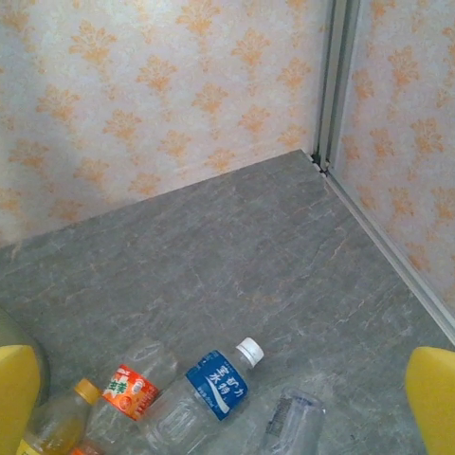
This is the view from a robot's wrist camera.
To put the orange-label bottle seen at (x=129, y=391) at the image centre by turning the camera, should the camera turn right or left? left
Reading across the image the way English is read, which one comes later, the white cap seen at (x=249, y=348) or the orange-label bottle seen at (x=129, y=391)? the white cap
